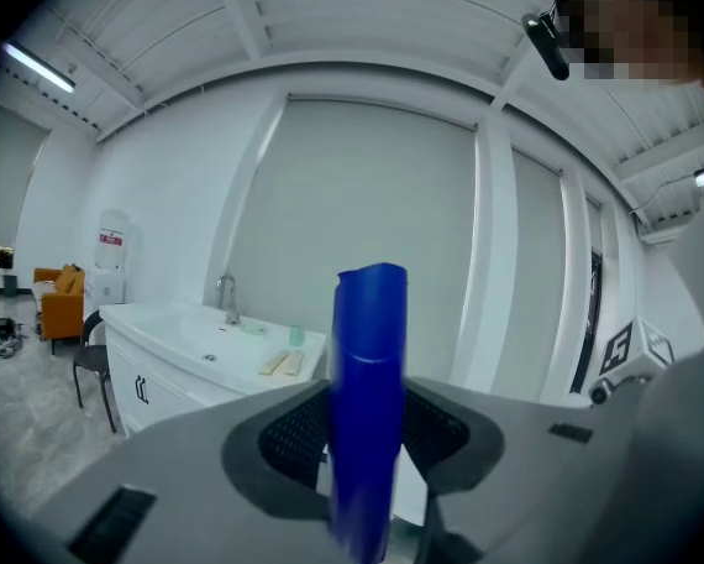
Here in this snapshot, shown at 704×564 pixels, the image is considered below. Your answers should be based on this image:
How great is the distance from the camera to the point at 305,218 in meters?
1.141

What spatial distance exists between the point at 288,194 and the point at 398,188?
2.384ft

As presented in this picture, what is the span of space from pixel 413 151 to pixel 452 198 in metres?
0.445

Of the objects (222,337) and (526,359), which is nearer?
(222,337)

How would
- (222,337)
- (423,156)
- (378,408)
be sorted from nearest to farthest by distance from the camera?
(378,408) → (222,337) → (423,156)

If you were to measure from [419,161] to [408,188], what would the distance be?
0.255m

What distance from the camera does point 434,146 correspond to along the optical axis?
1.148 metres

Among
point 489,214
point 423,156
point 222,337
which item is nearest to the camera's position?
point 222,337

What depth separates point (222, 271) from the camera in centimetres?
112.2

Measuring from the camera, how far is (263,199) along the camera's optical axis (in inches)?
45.76

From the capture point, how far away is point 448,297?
108.7cm

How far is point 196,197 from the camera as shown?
101.4cm

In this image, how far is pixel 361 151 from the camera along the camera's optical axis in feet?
3.801

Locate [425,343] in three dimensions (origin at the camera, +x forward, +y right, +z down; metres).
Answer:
(1.075, 0.455, 0.381)

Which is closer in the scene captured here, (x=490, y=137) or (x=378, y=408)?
(x=378, y=408)

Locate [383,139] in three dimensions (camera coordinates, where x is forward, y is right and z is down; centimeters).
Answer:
(116.1, 21.9, -104.2)

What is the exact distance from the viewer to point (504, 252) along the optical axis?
3.036 ft

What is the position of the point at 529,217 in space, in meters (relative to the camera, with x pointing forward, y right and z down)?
(1.075, 1.378, -0.522)

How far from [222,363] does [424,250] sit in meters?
1.166

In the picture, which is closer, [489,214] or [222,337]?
[222,337]

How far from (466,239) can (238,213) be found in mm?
1549

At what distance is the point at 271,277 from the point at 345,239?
1.708ft

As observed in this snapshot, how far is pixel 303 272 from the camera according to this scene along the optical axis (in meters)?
1.121
